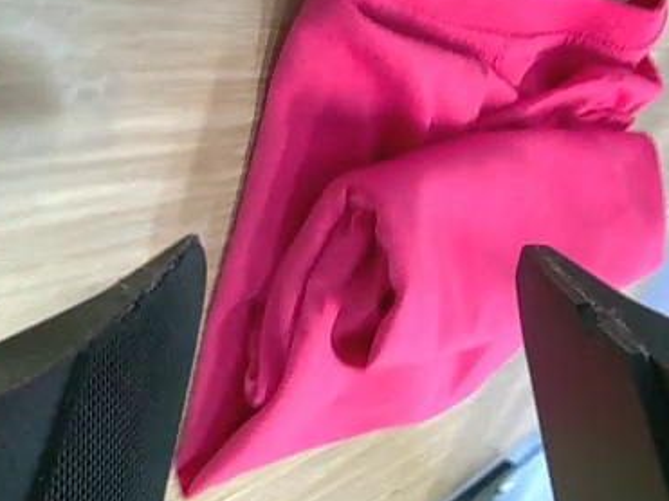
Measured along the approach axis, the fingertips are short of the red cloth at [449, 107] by 0.077 meters.
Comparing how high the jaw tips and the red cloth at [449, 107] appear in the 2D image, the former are lower.
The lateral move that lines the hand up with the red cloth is 0.025 meters right.
